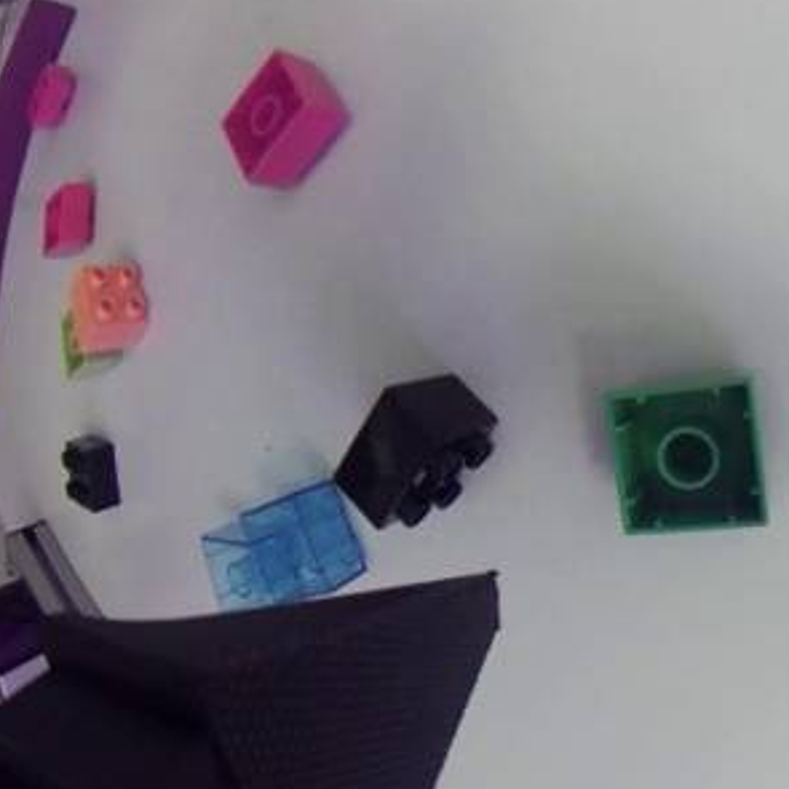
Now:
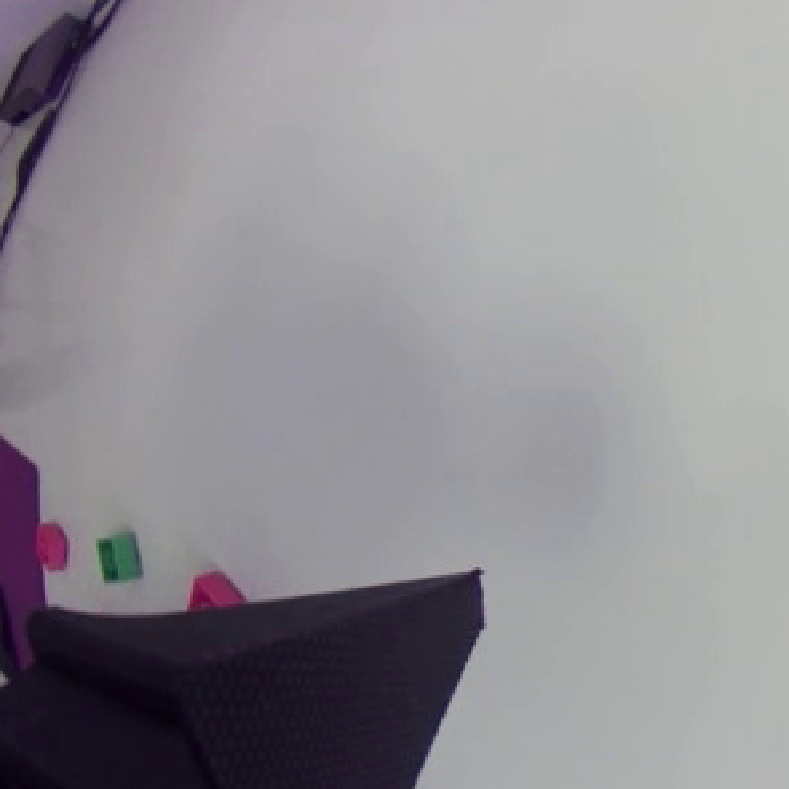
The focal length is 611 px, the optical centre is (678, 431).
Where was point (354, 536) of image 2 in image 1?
[656, 21]
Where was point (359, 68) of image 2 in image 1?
out of view
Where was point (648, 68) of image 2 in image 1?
out of view
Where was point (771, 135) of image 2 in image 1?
out of view
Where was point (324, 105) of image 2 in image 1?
out of view
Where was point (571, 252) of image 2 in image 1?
out of view
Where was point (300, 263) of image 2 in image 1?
out of view
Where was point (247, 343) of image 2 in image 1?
out of view
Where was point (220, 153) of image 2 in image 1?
out of view
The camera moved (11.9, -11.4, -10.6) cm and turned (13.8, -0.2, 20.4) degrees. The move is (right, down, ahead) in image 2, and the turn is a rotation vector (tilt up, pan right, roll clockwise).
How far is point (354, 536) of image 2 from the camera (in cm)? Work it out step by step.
In image 1: (656, 21)
Lens distortion: too large to triangulate
Depth by eye ≈ 25.9 cm
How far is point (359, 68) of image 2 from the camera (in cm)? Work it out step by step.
In image 1: out of view, so can't triangulate
Depth by eye ≈ 26.7 cm
